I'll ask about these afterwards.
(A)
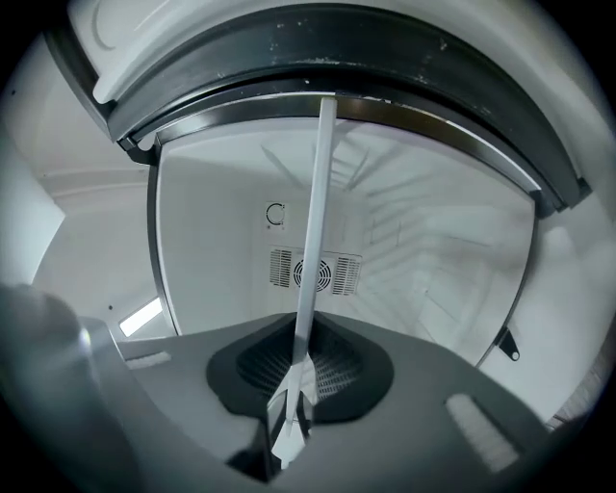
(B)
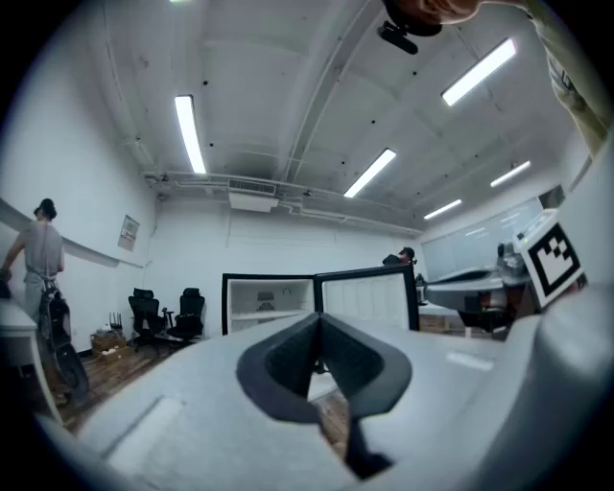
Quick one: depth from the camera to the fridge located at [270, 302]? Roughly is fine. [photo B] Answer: Around 77 cm.
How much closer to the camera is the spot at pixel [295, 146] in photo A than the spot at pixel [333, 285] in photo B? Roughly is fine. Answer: 52 cm.
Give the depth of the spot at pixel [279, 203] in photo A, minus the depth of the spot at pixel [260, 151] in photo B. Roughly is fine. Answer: -210 cm.
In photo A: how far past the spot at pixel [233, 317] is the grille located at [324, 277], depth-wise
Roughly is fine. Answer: Around 6 cm.
